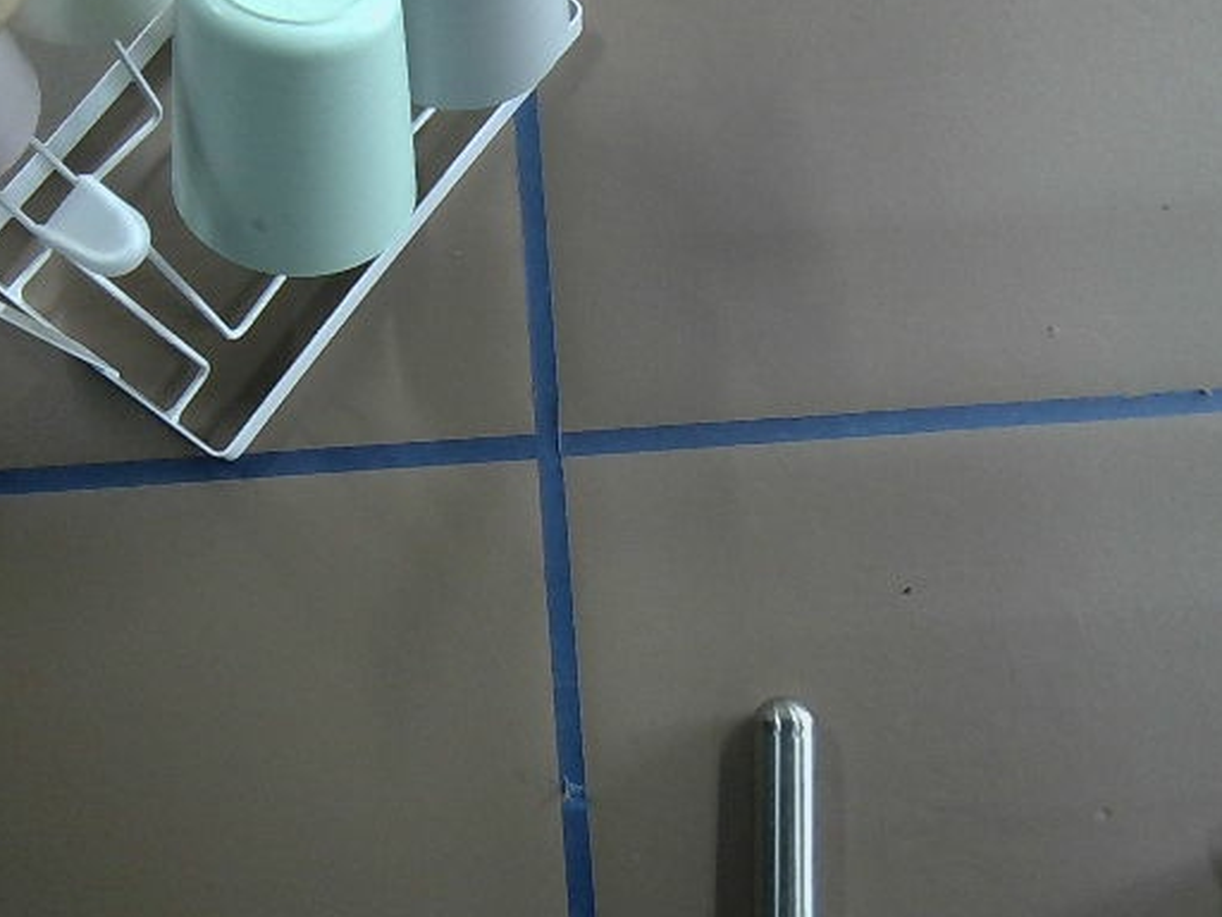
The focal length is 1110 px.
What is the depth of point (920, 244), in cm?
44.6
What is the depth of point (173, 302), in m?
0.429
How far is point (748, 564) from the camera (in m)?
0.432
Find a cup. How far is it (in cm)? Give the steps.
Location: (292, 89)
Endpoints: (175, 99), (409, 99)
Span in the image = 409 - 175 = 234 px
Real span ≈ 6.3 cm
Depth = focal length * real span / span in the image = 1110 * 6.3 / 234 = 29.9 cm
